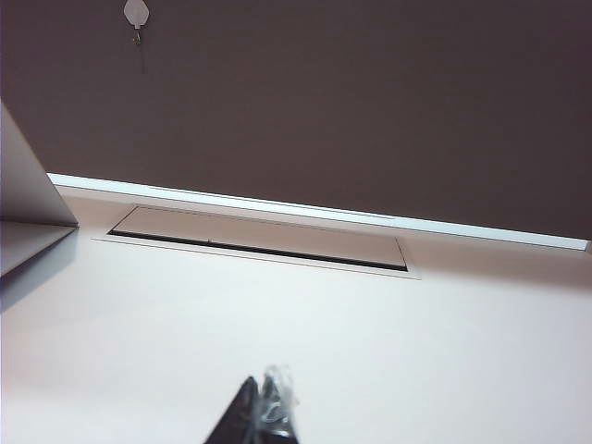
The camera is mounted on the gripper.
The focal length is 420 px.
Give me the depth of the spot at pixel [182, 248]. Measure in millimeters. Looks like 507 millimeters.
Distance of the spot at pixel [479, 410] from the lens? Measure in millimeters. About 331 millimeters.
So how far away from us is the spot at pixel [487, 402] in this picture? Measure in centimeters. I'd estimate 33.8 centimeters.
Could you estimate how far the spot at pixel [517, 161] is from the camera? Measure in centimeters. 58.9 centimeters or so.
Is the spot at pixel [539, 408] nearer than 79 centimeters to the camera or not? yep
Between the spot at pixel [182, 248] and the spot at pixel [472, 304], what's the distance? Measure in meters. Roughly 0.341 meters in a straight line.
